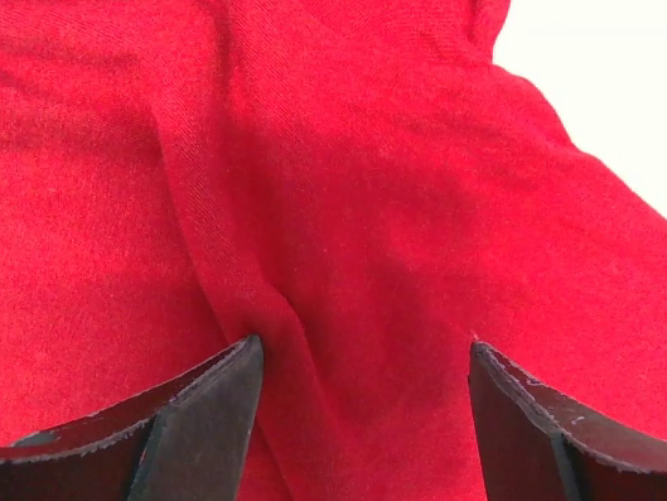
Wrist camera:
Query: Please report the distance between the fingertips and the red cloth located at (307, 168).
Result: 0.058 m
